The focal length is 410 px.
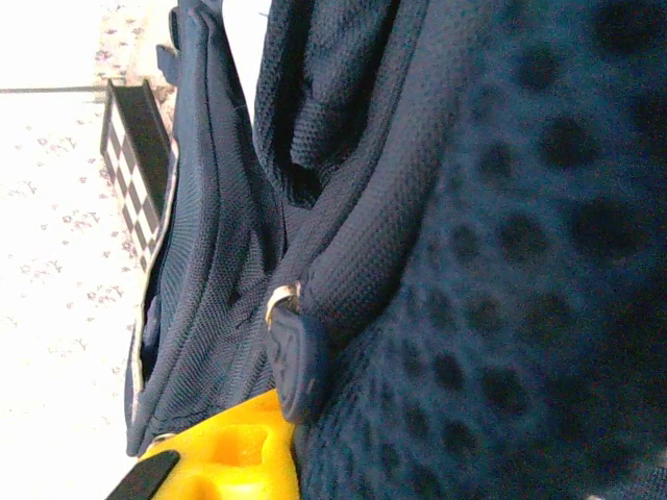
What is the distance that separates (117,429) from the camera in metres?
0.584

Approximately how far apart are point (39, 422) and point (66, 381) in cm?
5.6

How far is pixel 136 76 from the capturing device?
52.4 centimetres

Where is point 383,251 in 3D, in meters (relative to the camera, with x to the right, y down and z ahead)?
(0.008, 0.000, 0.067)

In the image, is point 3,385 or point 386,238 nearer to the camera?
point 386,238

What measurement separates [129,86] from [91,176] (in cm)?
19.5

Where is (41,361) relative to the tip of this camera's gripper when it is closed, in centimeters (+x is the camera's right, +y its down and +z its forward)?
(-39.8, 11.6, 45.0)

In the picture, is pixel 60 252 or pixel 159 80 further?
pixel 60 252

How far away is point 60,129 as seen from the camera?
23.18 inches

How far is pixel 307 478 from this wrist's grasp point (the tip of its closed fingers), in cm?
3.8

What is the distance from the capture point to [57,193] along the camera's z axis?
1.897 ft

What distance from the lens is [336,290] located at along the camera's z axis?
70 millimetres

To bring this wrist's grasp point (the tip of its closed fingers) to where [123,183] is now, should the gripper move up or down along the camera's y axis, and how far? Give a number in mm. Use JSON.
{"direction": "up", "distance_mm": 125}

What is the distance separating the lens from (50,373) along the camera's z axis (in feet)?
1.797

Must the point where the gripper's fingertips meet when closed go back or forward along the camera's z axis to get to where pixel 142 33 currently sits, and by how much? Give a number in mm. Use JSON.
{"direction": "forward", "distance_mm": 379}

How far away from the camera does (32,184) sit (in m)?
0.563

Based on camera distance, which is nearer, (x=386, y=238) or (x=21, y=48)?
(x=386, y=238)

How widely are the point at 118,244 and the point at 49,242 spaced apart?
8.7 centimetres

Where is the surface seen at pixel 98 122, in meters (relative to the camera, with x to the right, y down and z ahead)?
(-0.364, -0.196, 0.619)

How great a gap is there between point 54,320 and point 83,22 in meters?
0.385

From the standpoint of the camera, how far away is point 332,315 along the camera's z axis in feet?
0.232

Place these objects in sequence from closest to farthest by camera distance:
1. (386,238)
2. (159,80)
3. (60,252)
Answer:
1. (386,238)
2. (159,80)
3. (60,252)

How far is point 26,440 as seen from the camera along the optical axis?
0.526 metres

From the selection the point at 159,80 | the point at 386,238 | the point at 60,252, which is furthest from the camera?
the point at 60,252

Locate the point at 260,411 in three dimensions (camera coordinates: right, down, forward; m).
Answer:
(-0.014, 0.031, 0.077)

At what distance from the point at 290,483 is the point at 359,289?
3.1 cm

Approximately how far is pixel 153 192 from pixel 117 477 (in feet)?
1.392
